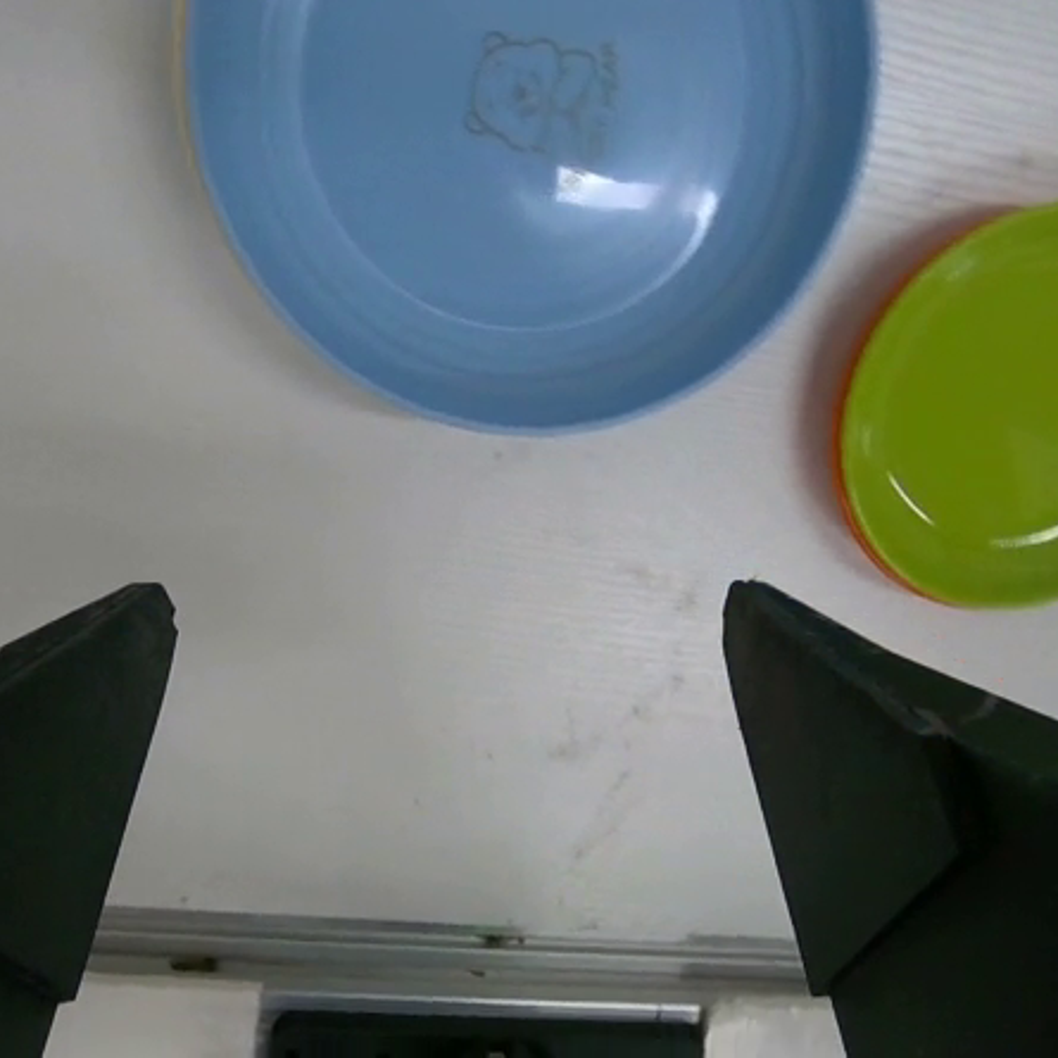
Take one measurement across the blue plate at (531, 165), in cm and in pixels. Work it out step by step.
Real span ≈ 19.2 cm
Edge pixels: (205, 173), (854, 173)
Span in pixels = 854 − 205 = 649 px
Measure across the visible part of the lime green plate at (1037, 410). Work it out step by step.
Real span ≈ 14.8 cm
Edge pixels: (1035, 210), (1035, 602)
Span in pixels = 602 − 210 = 392 px
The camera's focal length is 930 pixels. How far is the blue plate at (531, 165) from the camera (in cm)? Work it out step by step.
Depth = focal length × real span ÷ span in pixels = 930 × 19.2 ÷ 649 = 27.5 cm
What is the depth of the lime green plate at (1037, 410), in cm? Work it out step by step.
Depth = focal length × real span ÷ span in pixels = 930 × 14.8 ÷ 392 = 35.1 cm
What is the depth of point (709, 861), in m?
0.402
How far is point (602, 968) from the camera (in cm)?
41.7
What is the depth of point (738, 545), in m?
0.357
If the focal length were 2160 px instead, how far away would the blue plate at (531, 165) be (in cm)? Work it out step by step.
Depth = focal length × real span ÷ span in pixels = 2160 × 19.2 ÷ 649 = 63.9 cm
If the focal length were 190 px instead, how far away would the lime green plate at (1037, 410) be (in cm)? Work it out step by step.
Depth = focal length × real span ÷ span in pixels = 190 × 14.8 ÷ 392 = 7.2 cm
